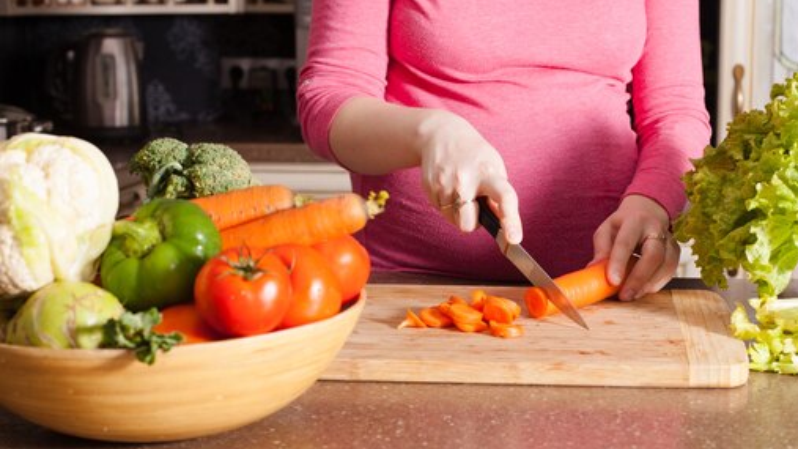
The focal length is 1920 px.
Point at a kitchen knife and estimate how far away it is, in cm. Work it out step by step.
Location: (526, 263)
Edges: (476, 199), (586, 328)
Span in the image = sqrt((586 - 476)**2 + (328 - 199)**2) = 170 px
Real span ~ 16.9 cm
Depth = focal length * real span / span in the image = 1920 * 16.9 / 170 = 190.9 cm
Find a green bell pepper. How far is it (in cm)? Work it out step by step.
Location: (158, 254)
Edges: (114, 293), (205, 213)
Span in the image = sqrt((205 - 114)**2 + (293 - 213)**2) = 121 px
Real span ~ 9.9 cm
Depth = focal length * real span / span in the image = 1920 * 9.9 / 121 = 157.1 cm
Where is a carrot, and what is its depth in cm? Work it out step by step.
Location: (307, 222)
Edges: (222, 241), (386, 202)
Span in the image = sqrt((386 - 222)**2 + (241 - 202)**2) = 169 px
Real span ~ 14.8 cm
Depth = focal length * real span / span in the image = 1920 * 14.8 / 169 = 168.1 cm
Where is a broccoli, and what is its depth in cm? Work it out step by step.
Location: (189, 169)
Edges: (129, 164), (252, 174)
Span in the image = sqrt((252 - 129)**2 + (174 - 164)**2) = 123 px
Real span ~ 11.8 cm
Depth = focal length * real span / span in the image = 1920 * 11.8 / 123 = 184.2 cm
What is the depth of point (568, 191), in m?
2.291
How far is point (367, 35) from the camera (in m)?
2.178
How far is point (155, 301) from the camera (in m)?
1.568
